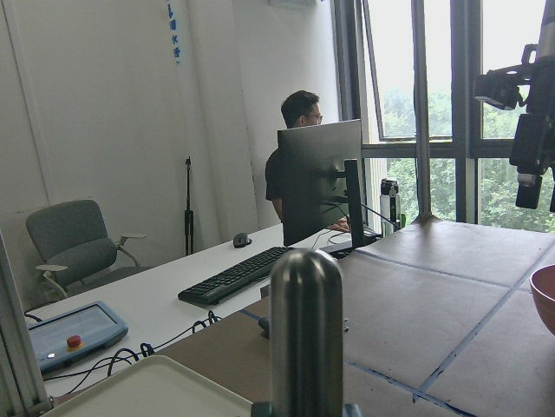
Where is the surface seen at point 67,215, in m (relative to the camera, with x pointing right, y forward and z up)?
(-1.180, 2.258, -0.028)

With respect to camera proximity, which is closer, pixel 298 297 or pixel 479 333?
pixel 298 297

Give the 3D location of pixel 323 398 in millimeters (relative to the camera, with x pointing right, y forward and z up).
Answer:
(11, 99, -46)

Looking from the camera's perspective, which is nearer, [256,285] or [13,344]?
[13,344]

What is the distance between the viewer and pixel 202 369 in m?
0.654

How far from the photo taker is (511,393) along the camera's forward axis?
20.90 inches

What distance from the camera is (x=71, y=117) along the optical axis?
7.744ft

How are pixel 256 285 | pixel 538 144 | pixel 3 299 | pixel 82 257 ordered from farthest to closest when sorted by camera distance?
pixel 82 257 → pixel 256 285 → pixel 3 299 → pixel 538 144

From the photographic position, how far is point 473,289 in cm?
83.0

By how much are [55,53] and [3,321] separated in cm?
221.3

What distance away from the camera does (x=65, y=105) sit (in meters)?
2.333

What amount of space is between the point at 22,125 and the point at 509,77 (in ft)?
7.900

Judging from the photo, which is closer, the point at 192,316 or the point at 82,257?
the point at 192,316

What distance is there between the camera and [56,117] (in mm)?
2308

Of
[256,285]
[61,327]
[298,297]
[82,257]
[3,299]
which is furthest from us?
[82,257]

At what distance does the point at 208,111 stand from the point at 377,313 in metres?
2.070

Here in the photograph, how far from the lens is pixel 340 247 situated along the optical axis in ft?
4.548

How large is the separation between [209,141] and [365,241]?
1.611 m

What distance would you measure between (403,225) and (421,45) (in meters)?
0.603

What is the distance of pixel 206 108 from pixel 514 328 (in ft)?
7.375

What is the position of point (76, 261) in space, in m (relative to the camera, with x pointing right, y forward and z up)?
(-1.107, 2.219, -0.276)

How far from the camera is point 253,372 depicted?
25.01 inches

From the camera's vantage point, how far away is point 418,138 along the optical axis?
1.288 m
